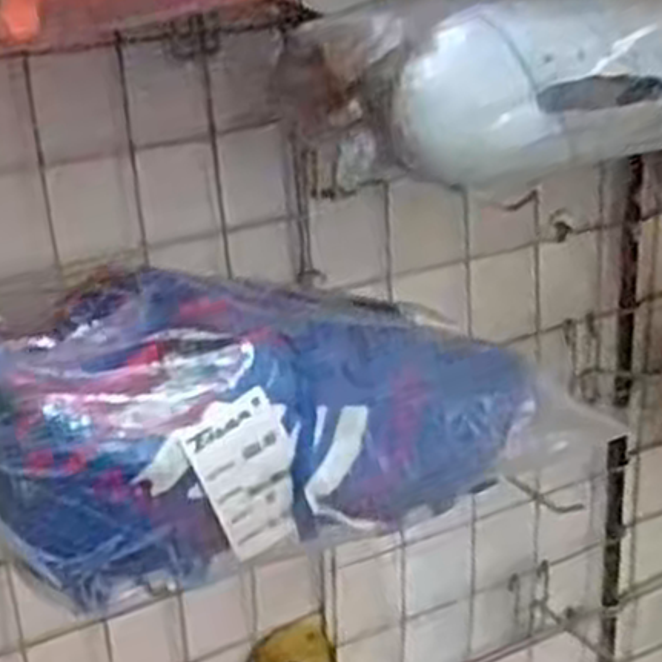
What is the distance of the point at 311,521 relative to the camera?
0.503 meters

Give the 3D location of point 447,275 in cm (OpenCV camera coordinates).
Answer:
(7.0, -3.3, 75.1)

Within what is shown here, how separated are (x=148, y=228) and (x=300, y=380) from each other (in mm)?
177

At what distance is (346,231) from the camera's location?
694 millimetres

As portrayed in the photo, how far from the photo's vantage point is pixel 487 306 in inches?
30.07

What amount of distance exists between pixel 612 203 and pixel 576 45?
0.268 metres

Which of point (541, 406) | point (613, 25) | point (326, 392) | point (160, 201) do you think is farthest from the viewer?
point (541, 406)

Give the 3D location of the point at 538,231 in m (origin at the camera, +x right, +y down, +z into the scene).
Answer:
(0.129, -0.062, 0.779)

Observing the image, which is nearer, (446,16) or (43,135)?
(446,16)

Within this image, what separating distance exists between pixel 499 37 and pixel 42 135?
220 mm

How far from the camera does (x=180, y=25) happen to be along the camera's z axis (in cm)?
60.6

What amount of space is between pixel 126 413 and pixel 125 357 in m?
0.031

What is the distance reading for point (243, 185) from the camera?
0.656m

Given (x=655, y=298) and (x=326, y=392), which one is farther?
(x=655, y=298)

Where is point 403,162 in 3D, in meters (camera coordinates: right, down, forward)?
(0.031, -0.073, 0.539)

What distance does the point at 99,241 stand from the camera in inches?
24.24

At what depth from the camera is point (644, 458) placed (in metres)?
0.894

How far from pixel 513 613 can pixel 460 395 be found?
0.377 metres

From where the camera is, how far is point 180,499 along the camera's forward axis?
466 millimetres

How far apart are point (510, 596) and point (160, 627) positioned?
0.879 feet

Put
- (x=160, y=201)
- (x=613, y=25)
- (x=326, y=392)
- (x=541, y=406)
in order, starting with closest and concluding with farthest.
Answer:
(x=326, y=392), (x=613, y=25), (x=160, y=201), (x=541, y=406)

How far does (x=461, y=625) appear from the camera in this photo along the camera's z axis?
83.3cm

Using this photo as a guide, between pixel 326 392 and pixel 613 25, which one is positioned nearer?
pixel 326 392
